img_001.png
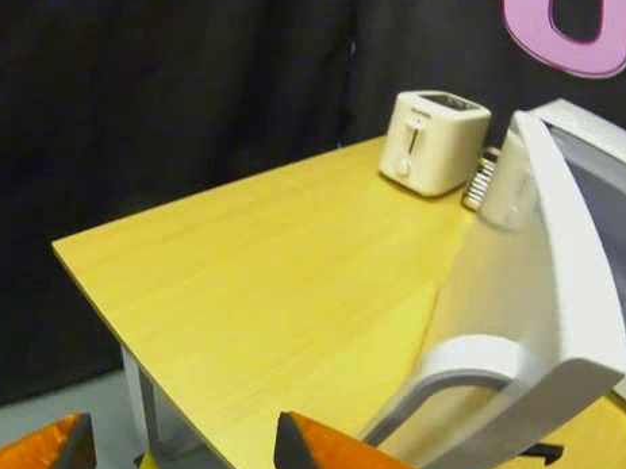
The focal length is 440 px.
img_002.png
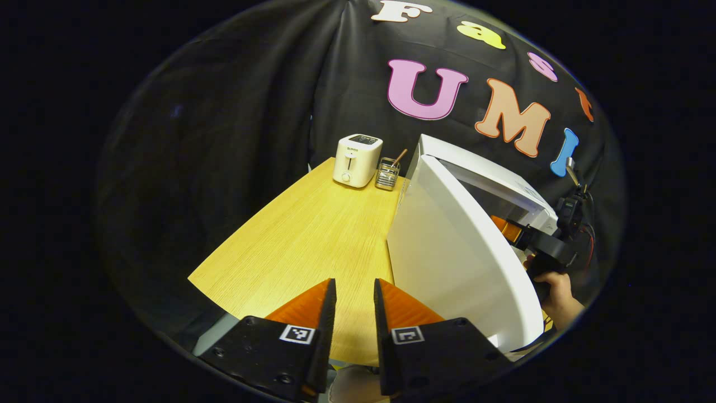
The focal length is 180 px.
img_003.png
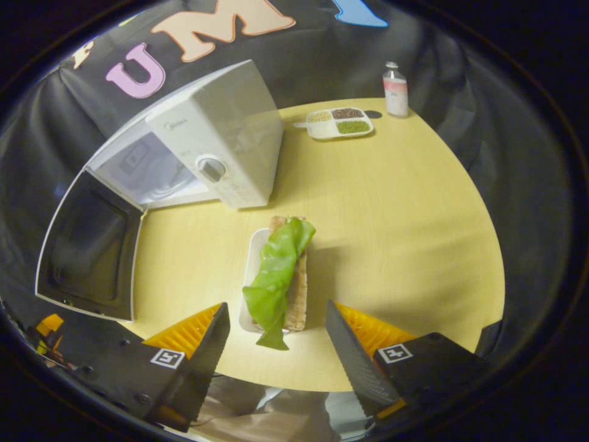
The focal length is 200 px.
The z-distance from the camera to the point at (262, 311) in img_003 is 12.2 centimeters.
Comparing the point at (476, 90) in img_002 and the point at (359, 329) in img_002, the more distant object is the point at (476, 90) in img_002.
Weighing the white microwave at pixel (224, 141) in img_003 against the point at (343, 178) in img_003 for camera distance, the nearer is the white microwave at pixel (224, 141) in img_003.
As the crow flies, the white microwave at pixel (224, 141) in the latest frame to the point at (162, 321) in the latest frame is 39.1 centimeters.
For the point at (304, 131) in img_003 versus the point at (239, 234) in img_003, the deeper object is the point at (304, 131) in img_003.
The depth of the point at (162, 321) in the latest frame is 27.9 centimeters.
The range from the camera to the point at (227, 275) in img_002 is 25.0 centimeters.
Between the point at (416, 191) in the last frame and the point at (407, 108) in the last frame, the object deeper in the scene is the point at (407, 108) in the last frame.
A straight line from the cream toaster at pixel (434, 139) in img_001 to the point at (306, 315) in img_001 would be 39.9 centimeters long.
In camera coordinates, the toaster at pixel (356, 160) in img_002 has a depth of 53.1 centimeters.
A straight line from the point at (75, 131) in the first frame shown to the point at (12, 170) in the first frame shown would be 11.8 centimeters long.
